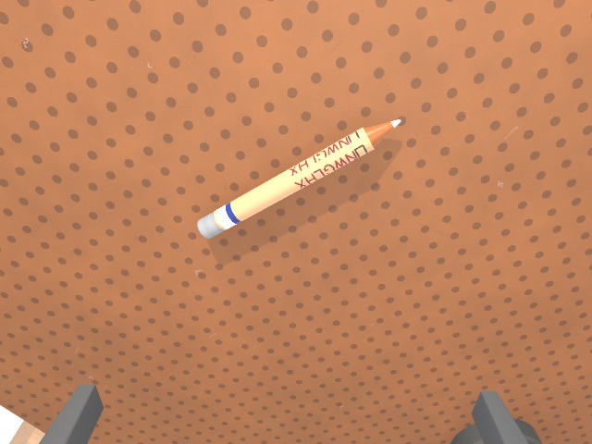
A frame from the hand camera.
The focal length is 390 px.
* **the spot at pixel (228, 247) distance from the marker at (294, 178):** 80 mm
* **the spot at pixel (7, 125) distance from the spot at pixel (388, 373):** 351 mm
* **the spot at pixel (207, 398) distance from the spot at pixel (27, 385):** 168 mm
